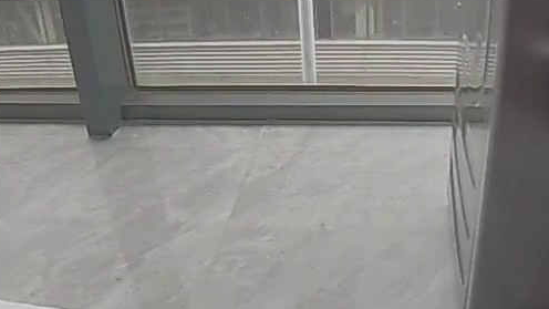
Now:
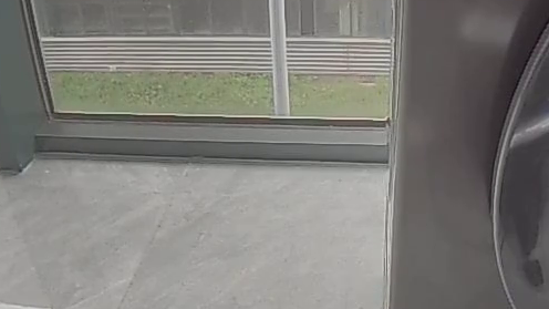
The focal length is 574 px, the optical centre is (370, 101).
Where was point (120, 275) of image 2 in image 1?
[219, 211]
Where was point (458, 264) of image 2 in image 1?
[538, 131]
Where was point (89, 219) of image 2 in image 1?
[182, 170]
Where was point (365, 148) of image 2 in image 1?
[419, 109]
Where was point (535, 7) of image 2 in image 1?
out of view
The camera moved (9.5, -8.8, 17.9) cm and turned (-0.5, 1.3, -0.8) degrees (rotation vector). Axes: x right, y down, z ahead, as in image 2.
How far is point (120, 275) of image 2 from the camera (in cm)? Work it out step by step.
Same point in image 1: (219, 211)
Lens distortion: too large to triangulate
Depth: about 86.7 cm
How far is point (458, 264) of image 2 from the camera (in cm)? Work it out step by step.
Same point in image 1: (538, 131)
Lens distortion: small
Corrected for the turn = (538, 131) rotated by (0.5, -1.3, 0.8) degrees = (523, 128)
Shift in y = 128 - 264 = -136 px
Pixels from centre = 128 - 101 = 27 px
Depth = (focal length * move down - pixels from centre * move ahead) / shift = (574 * (-8.8) - 27 * 17.9) / (-136) = (-5051.2 - 483.3) / (-136) = -5534.5 / (-136) = 40.7 cm
